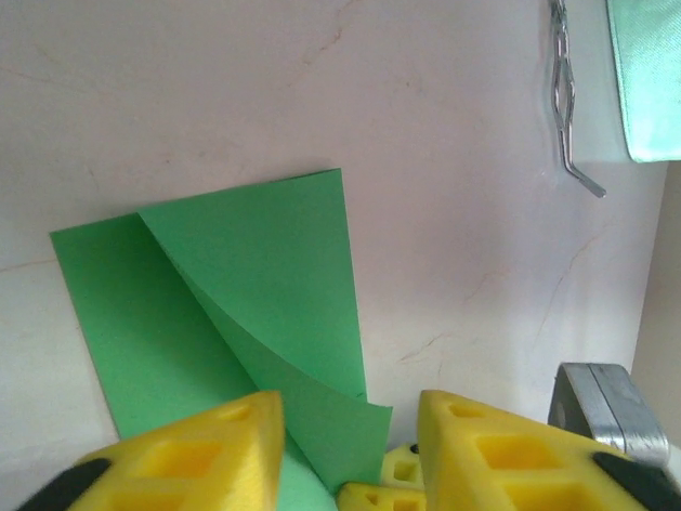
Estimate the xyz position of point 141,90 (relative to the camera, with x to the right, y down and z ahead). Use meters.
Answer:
(-0.056, -0.046, 0.118)

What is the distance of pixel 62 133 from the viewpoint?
10.8 centimetres

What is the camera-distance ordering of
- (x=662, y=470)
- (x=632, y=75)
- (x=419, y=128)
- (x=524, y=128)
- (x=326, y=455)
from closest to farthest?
1. (x=662, y=470)
2. (x=326, y=455)
3. (x=419, y=128)
4. (x=524, y=128)
5. (x=632, y=75)

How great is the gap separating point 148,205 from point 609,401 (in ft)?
0.543

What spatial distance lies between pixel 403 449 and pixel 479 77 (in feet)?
0.634

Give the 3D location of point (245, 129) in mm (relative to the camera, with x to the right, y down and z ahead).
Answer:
(-31, -42, 141)

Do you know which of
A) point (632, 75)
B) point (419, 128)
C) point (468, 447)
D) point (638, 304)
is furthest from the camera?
point (638, 304)

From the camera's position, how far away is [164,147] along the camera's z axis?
0.124 meters

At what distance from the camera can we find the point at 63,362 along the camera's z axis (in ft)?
0.376

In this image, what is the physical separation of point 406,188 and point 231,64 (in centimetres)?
9.6

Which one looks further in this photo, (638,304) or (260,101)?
(638,304)

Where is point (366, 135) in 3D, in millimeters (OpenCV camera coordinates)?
(11, -50, 177)

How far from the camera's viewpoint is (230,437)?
0.071 m

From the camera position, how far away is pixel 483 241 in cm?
25.1

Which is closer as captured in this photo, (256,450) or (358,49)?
(256,450)

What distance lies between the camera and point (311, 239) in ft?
0.541

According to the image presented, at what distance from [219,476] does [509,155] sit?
0.250 m

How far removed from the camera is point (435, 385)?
0.237 meters

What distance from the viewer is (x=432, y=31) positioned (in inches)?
7.74

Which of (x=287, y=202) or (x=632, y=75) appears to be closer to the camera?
(x=287, y=202)

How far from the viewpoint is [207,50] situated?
0.129 metres

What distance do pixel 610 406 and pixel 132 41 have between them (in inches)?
7.45

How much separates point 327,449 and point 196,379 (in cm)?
6.1
